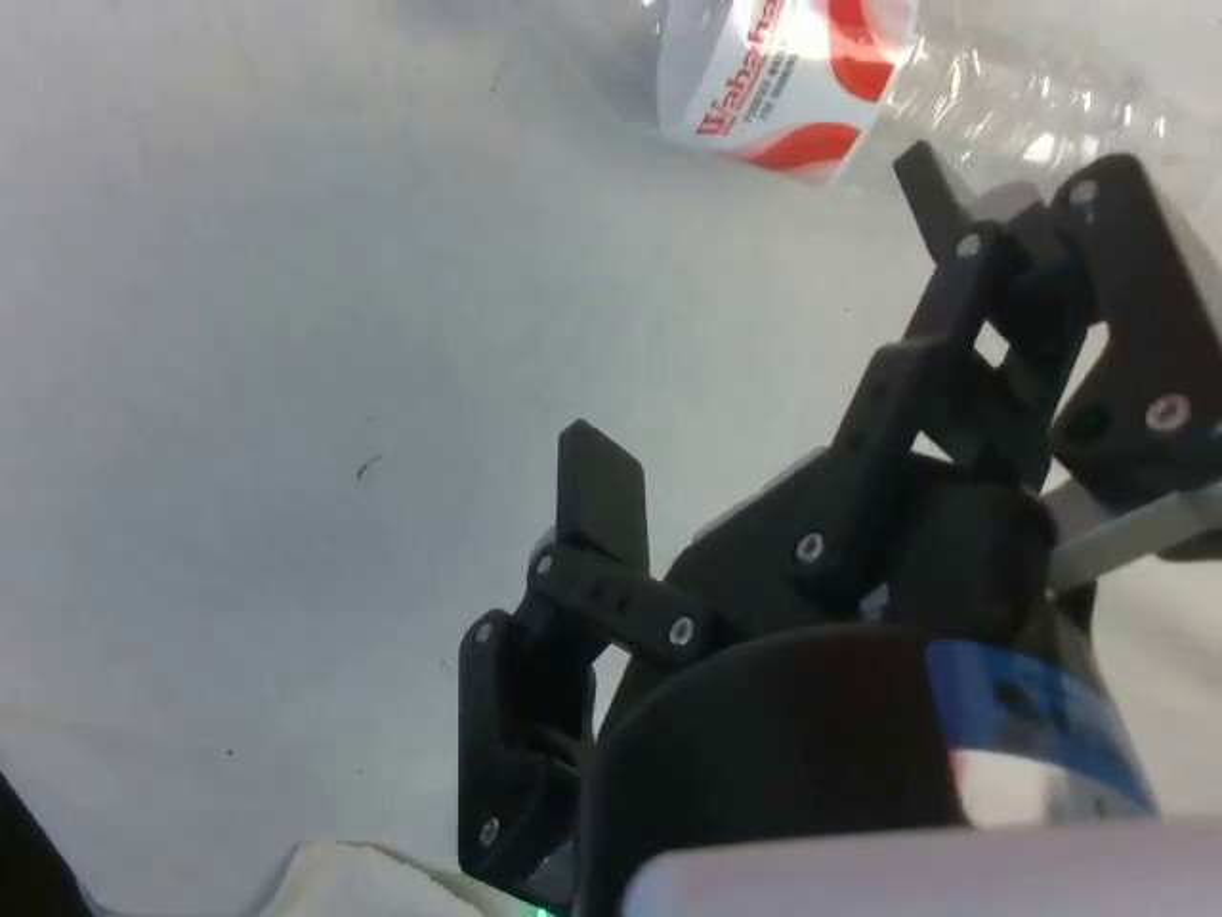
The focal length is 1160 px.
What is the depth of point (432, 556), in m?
0.503
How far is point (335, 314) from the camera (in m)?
0.418
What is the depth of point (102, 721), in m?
0.568
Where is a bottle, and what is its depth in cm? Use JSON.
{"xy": [812, 90], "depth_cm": 30.0}
